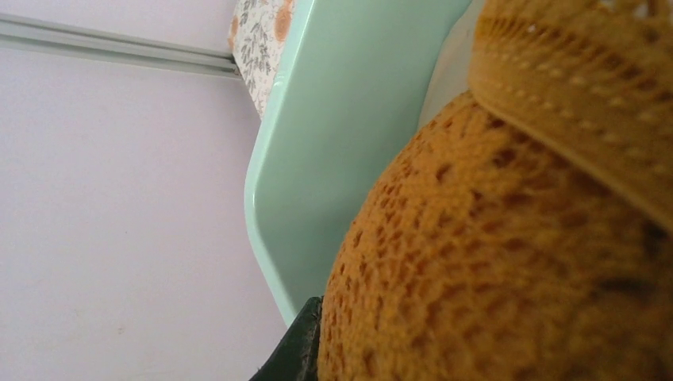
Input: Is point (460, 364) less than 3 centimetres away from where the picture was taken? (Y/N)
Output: N
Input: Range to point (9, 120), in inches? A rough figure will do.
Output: around 15 inches
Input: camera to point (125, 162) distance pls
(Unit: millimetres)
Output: around 404 millimetres
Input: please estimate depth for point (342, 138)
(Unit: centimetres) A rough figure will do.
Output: around 16 centimetres
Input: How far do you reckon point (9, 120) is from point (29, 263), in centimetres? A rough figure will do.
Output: around 18 centimetres
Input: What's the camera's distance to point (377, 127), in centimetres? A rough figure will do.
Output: around 17 centimetres
